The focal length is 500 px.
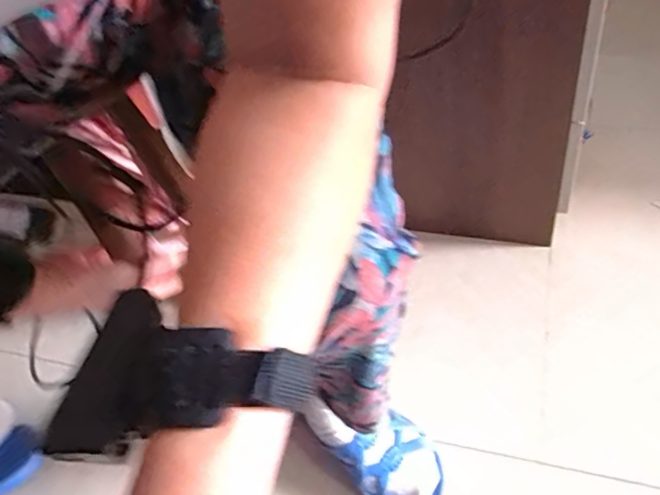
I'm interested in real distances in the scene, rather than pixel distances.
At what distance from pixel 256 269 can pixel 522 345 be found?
0.63 metres

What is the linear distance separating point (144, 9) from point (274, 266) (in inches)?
9.55

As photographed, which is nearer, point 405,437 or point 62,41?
point 62,41

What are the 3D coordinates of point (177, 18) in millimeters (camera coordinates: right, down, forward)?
(-101, -157, 353)

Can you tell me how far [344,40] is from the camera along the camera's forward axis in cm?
19.2

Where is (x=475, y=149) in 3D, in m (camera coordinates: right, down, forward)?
(0.239, -0.160, 0.783)

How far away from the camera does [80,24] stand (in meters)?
0.34

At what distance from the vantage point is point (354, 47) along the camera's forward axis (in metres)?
0.20

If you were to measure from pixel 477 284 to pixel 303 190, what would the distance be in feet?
2.23

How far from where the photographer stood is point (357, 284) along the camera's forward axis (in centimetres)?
29.2

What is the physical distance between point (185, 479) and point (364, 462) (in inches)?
18.19

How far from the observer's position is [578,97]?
0.64 m

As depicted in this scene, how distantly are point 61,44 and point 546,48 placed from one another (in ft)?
1.81

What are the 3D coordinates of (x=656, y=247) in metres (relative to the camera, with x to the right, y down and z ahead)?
(0.591, 0.000, 0.828)

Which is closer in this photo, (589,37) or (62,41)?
(62,41)

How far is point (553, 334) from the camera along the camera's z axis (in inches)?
28.05

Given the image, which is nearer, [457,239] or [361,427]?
[361,427]

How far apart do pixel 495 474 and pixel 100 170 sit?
0.59 m

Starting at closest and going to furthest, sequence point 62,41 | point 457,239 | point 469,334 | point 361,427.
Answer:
point 62,41 < point 361,427 < point 469,334 < point 457,239

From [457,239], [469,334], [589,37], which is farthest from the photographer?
[457,239]

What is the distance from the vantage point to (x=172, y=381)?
0.19 m

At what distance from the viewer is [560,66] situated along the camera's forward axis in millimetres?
615

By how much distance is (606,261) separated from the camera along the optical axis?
2.741ft
